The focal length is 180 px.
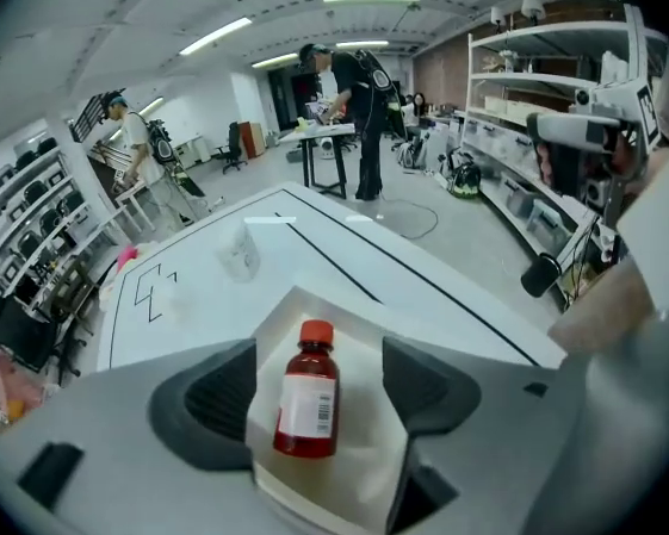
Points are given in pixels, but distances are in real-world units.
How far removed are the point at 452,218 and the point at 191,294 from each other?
2102 millimetres

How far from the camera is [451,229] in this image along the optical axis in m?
1.55

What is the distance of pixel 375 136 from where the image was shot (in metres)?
1.37

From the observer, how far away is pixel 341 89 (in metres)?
1.08

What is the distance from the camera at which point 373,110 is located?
1.20 meters

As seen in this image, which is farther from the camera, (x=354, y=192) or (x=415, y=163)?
(x=415, y=163)

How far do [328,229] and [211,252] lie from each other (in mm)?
242

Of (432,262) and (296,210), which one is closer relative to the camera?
(432,262)

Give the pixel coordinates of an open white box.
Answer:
[379,456]

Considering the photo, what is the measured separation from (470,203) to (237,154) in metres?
4.53

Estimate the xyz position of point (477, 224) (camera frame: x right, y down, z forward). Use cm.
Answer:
(148.4, -41.5, 157.5)

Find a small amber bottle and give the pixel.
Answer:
(308, 390)

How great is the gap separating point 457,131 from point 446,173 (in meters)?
1.03

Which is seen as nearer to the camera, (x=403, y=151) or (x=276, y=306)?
(x=276, y=306)

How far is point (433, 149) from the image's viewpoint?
2.39 meters

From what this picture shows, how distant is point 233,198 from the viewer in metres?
2.35

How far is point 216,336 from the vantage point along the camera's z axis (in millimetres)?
200

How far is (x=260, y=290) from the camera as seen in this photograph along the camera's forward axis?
24.7 cm

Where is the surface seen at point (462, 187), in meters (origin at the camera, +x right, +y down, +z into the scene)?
(1.588, -0.949, 1.855)
